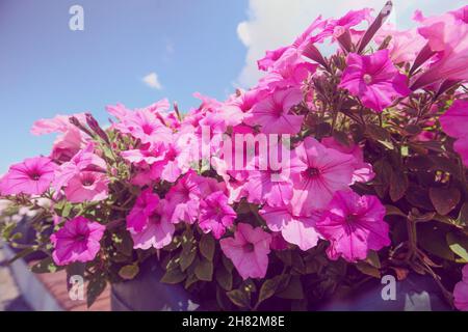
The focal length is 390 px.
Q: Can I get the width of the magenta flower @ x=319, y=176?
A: 6.6 centimeters
